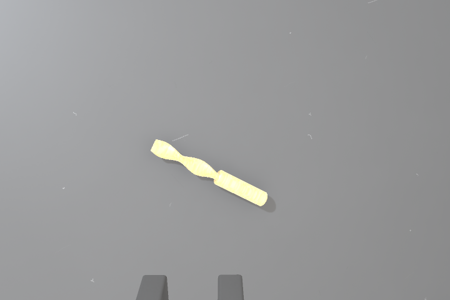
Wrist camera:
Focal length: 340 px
How far must I translate sideways so my jaws align with point (302, 45) (centimetres)? Format: JSON Count left as positive.

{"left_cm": -6.5}

How far does the arm still need to advance before the fingertips are even with the drill bit (centimetres)? Format: JSON

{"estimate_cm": 8.9}

What three-part shift, in the hand's frame, reaches point (363, 85) (centimetres)? Format: JSON Count left and up and forward as positive.

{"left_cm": -11.0, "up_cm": 4.3, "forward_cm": 14.3}

Determine how far the end effector tips are from point (248, 102). [centimetres] Format: JSON

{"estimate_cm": 12.7}

how far forward must the claw go to be level with point (302, 45)
[centimetres] Format: JSON

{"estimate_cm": 14.2}

